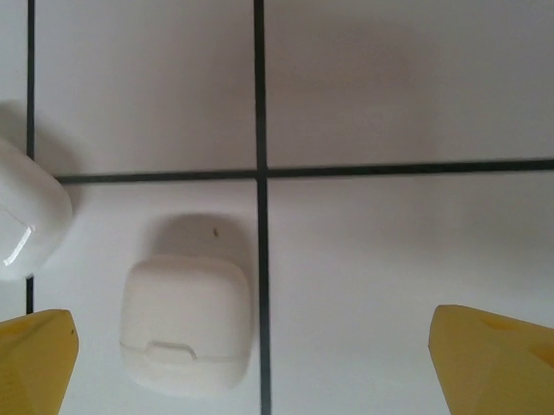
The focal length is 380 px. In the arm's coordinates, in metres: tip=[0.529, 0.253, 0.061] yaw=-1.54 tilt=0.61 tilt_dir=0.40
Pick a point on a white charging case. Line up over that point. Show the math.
White charging case: at (1, 207)
Spot straight below the gripper: (280, 295)
Offset right in the picture ≈ -0.101 m
Offset up in the picture ≈ 0.033 m
Picture right, in the arm's axes = (cos(yaw), sin(yaw)) = (cos(-1.54), sin(-1.54)) = (0.031, -1.000)
Picture up, in the arm's axes = (-sin(yaw), cos(yaw)) = (1.000, 0.031)
Move = offset right · picture right + offset up · picture up = -0.101 · (0.031, -1.000) + 0.033 · (1.000, 0.031) = (0.030, 0.102) m
Target = tip + move = (0.529, 0.253) + (0.030, 0.102) = (0.559, 0.355) m
Distance to move = √(0.030² + 0.102²) = 0.106 m
Lined up to begin with (within 0.02 m)? 0.106 ≥ 0.02, so no
